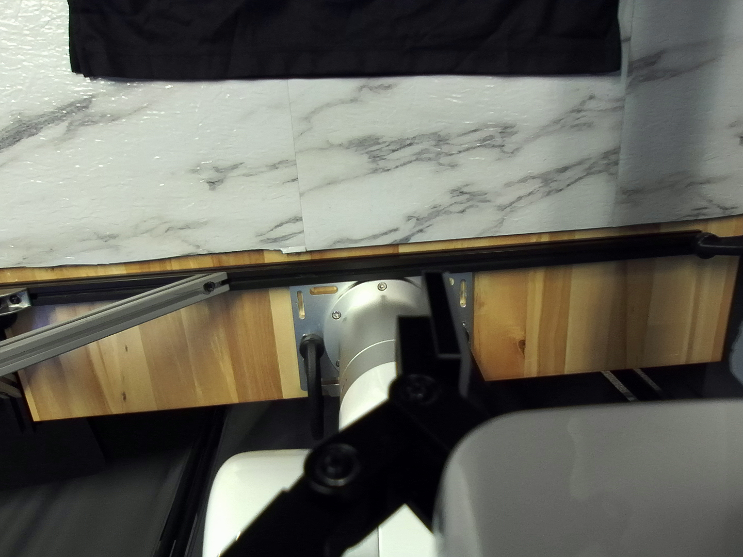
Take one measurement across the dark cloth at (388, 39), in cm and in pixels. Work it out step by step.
Actual span ≈ 47.1 cm
Endpoints: (69, 39), (619, 39)
Span in pixels = 619 - 69 = 550 px
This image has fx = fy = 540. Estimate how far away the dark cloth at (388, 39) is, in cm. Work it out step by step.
Depth = focal length * actual span / span in pixels = 540 * 47.1 / 550 = 46.2 cm
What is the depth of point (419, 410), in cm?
10.1
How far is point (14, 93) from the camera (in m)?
0.467
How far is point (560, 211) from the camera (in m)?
0.537
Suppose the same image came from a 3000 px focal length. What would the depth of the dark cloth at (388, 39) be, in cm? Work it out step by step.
Depth = focal length * actual span / span in pixels = 3000 * 47.1 / 550 = 256.9 cm
